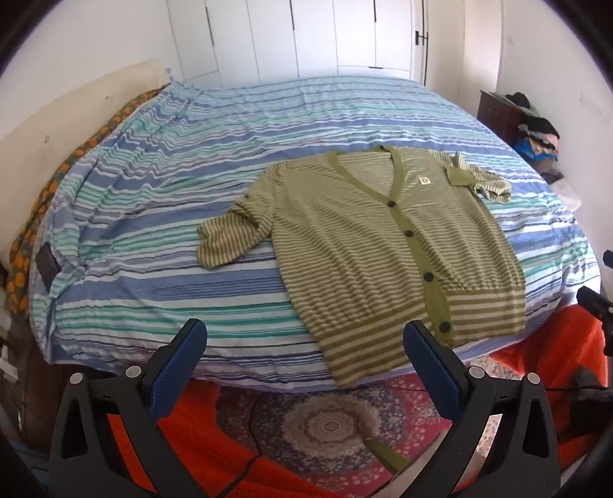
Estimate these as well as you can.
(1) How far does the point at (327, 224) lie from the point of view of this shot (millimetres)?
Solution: 391 millimetres
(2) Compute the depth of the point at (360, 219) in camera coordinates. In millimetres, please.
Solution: 386 millimetres
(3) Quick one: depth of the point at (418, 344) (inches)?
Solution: 3.6 inches
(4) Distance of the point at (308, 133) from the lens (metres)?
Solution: 0.650 metres
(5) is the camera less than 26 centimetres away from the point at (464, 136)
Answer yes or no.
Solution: No
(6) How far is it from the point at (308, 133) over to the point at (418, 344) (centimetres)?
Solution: 68.8 centimetres
